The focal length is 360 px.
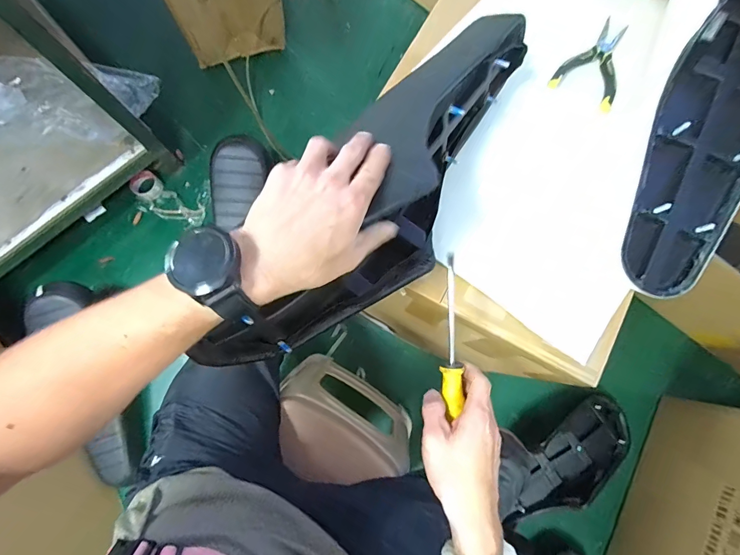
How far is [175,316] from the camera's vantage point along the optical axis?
229 mm

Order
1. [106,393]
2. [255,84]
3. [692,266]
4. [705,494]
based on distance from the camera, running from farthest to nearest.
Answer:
[255,84]
[705,494]
[692,266]
[106,393]

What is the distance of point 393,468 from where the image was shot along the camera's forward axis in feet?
1.881

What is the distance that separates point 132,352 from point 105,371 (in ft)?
0.063

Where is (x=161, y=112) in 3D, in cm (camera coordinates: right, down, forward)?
(-76.1, -60.2, 128.2)

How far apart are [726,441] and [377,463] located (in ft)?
2.786

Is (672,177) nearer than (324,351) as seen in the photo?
Yes

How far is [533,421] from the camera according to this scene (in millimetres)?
1038

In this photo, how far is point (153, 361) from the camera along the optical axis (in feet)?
0.795

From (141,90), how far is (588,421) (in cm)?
161.5

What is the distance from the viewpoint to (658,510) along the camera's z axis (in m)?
0.899

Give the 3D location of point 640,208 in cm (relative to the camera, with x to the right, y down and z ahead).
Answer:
(33.5, -8.5, 44.9)

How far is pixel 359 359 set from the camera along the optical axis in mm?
1090

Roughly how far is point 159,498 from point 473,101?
606mm

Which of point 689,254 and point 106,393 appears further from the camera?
point 689,254

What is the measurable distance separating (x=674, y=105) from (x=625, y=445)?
87.2cm

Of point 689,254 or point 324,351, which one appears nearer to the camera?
point 689,254

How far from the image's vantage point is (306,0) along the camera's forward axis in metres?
1.240

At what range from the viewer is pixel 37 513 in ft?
1.742

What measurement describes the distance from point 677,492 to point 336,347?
0.924 metres

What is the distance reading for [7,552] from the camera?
18.70 inches

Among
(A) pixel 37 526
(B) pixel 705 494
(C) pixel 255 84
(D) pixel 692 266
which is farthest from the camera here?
(C) pixel 255 84

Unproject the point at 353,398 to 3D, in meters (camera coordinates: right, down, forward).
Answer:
(-0.047, 0.329, 0.977)
